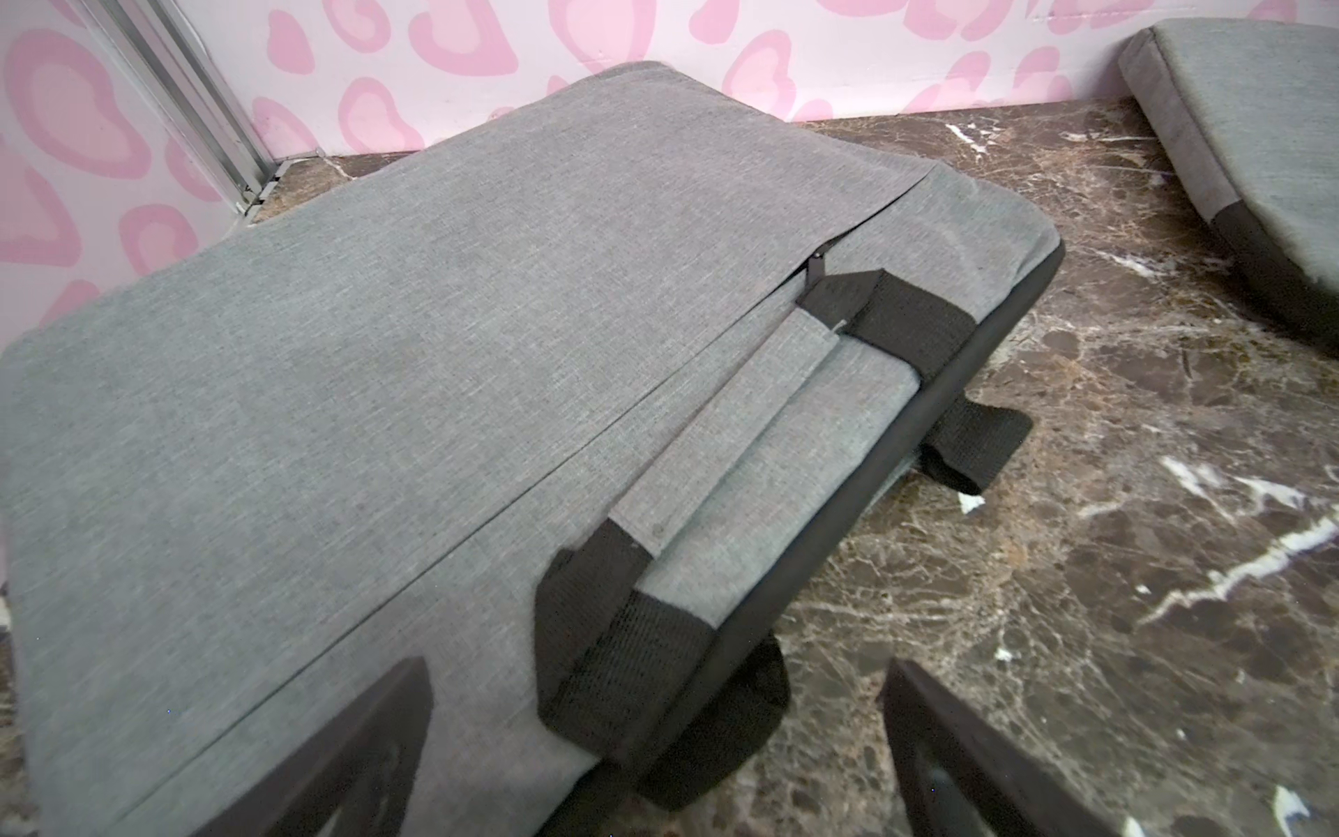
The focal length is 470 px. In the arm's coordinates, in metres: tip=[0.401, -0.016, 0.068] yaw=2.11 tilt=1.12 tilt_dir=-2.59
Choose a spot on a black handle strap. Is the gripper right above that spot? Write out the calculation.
Black handle strap: at (616, 646)
Spot straight below the gripper: (656, 701)
Error right in the picture ≈ -0.010 m
Error up in the picture ≈ 0.012 m
Picture right, in the arm's axes = (cos(yaw), sin(yaw)) = (cos(2.11), sin(2.11)) = (-0.513, 0.858)
Picture up, in the arm's axes = (-sin(yaw), cos(yaw)) = (-0.858, -0.513)
Move = error right × picture right + error up × picture up = -0.010 × (-0.513, 0.858) + 0.012 × (-0.858, -0.513) = (-0.005, -0.015) m
Target = tip + move = (0.401, -0.016) + (-0.005, -0.015) = (0.396, -0.031) m
Length of the move = √((-0.005)² + (-0.015)²) = 0.016 m
Lined up (within 0.02 m)? 0.016 < 0.02, so yes
